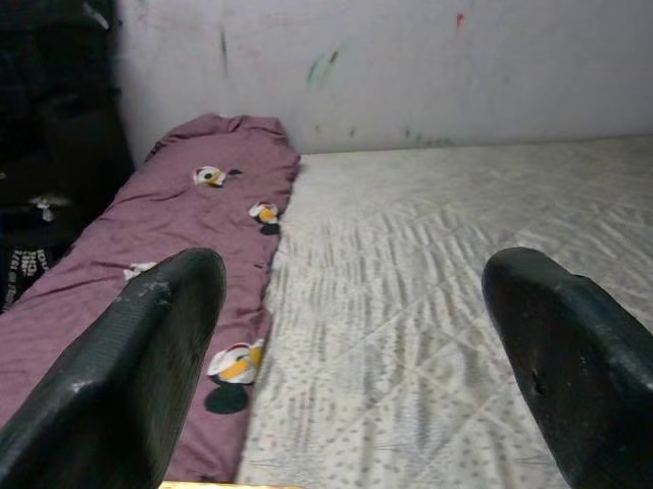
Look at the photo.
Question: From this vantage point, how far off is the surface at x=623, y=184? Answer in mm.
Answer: about 1003 millimetres

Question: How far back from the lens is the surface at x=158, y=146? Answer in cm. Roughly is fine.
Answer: about 130 centimetres

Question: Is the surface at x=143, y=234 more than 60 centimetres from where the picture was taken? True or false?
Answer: true

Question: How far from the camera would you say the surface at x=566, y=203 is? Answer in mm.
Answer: about 943 millimetres

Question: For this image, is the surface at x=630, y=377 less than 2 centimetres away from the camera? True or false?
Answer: false

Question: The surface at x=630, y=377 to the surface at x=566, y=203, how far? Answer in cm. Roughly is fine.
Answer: about 103 centimetres

